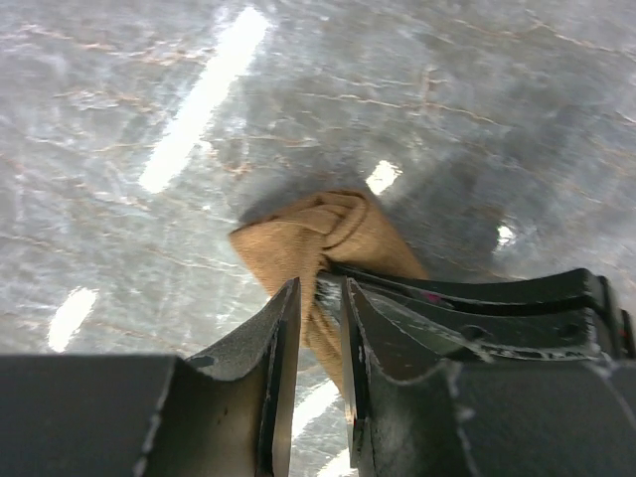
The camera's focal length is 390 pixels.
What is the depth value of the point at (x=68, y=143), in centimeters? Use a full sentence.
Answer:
From where the picture was taken, the point at (x=68, y=143) is about 17.7 cm away.
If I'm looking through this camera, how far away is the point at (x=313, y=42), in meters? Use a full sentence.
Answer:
From the viewpoint of this photo, the point at (x=313, y=42) is 0.163 m away.
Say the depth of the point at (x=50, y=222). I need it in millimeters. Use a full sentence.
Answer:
Seen from the camera, the point at (x=50, y=222) lies at a depth of 195 mm.
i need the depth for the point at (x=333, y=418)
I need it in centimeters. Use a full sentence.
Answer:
From where the picture was taken, the point at (x=333, y=418) is about 27.8 cm away.
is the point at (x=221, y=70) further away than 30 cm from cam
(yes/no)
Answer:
no
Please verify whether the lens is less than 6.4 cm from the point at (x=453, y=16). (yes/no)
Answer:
no
